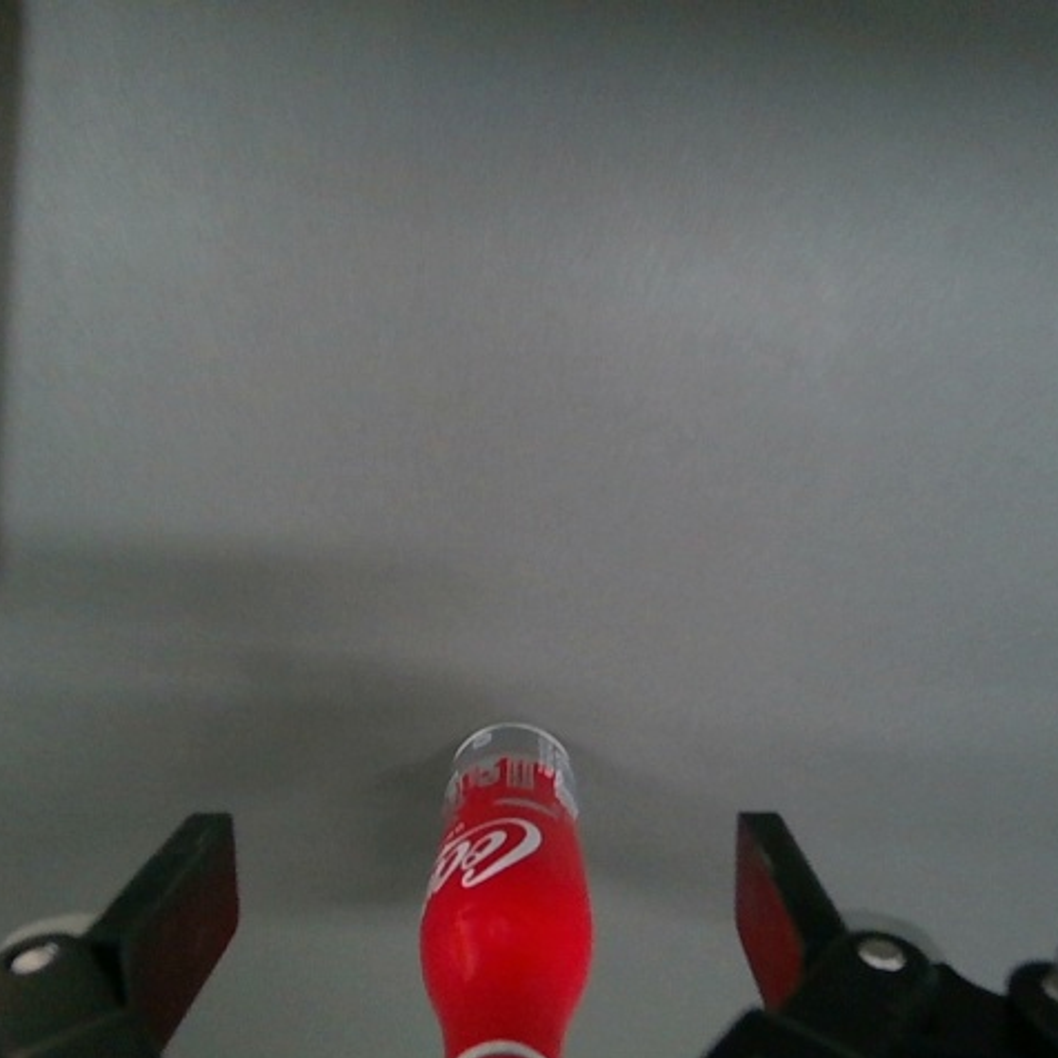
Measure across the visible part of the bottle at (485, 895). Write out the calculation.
Real size ~ 4.6 cm
Edge pixels: (427, 895), (590, 895)
Apparent size = 590 - 427 = 163 px
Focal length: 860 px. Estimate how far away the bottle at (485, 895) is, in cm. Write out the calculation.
Distance = focal length * real size / apparent size = 860 * 4.6 / 163 = 24.3 cm
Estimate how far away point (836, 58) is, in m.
0.306
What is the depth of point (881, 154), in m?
0.310
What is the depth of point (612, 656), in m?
0.334
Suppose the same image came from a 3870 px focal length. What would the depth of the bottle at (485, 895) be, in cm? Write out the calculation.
Distance = focal length * real size / apparent size = 3870 * 4.6 / 163 = 109.2 cm
